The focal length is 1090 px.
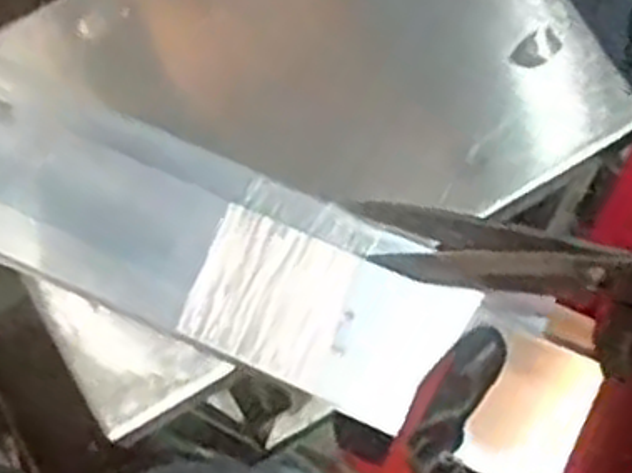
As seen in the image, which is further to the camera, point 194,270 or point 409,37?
point 409,37

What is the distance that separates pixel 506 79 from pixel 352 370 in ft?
0.729

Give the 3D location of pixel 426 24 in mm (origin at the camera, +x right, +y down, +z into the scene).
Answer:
(62, -119, 617)

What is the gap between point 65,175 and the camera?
48.8 centimetres

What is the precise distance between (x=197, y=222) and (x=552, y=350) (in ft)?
0.534

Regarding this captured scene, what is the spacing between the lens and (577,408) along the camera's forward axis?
43.9cm

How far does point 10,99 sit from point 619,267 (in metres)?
0.276

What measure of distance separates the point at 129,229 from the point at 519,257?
0.171 m

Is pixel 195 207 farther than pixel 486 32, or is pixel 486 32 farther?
pixel 486 32

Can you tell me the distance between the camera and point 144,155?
48.9 cm

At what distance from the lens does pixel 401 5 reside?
2.027 ft

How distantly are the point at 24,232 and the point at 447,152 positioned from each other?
249 mm

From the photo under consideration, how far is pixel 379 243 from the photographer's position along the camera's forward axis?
47.8 centimetres

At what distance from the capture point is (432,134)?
0.628 m

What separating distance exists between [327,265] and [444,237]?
5.3 cm

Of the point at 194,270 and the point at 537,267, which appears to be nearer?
the point at 537,267

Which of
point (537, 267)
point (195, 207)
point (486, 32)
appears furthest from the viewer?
point (486, 32)

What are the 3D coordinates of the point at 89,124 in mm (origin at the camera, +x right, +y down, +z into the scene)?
(-100, -49, 494)

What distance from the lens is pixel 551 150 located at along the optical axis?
597 mm

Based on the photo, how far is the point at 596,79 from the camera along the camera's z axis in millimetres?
580

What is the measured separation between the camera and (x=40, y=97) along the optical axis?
1.639 feet

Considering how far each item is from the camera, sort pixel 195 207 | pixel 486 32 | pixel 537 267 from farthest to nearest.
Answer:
1. pixel 486 32
2. pixel 195 207
3. pixel 537 267

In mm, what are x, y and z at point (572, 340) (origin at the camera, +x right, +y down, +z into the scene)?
(111, 45, 462)
